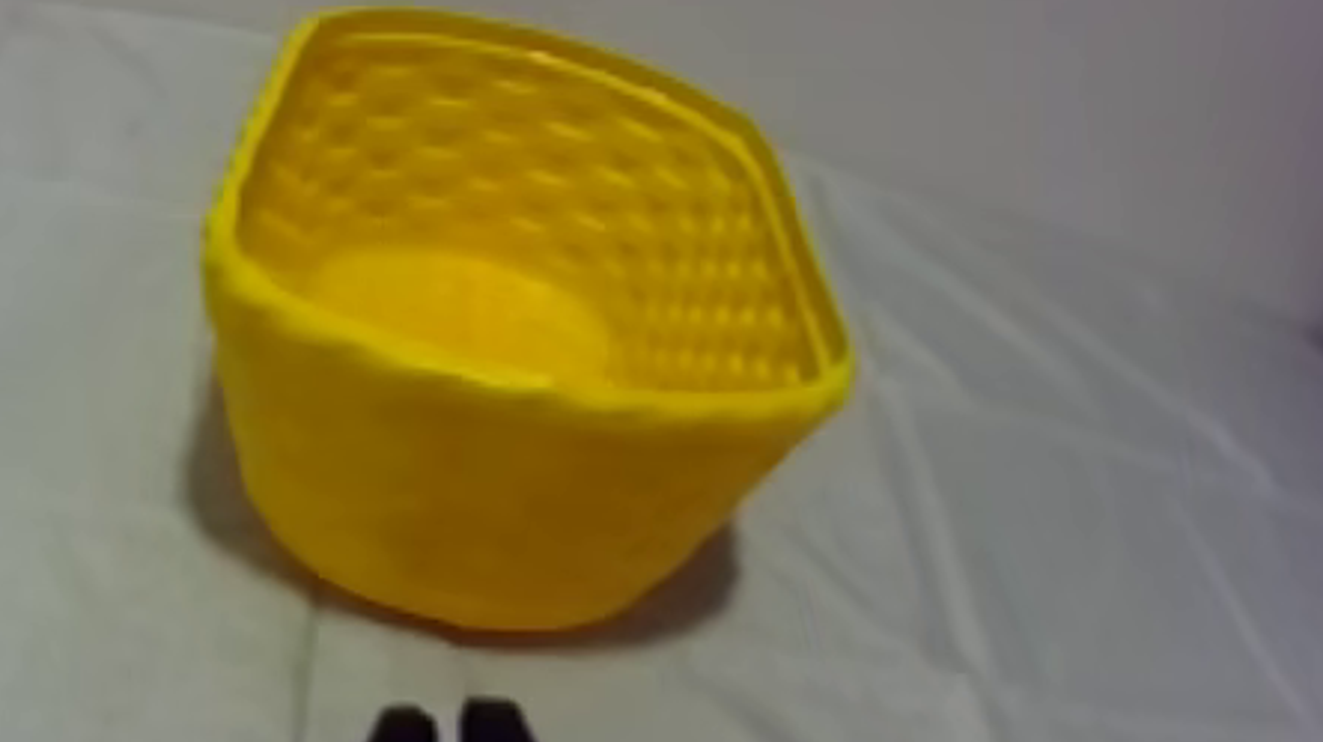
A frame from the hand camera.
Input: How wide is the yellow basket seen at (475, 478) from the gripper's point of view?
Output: about 16.3 centimetres
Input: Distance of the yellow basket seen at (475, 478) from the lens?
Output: about 28.9 centimetres
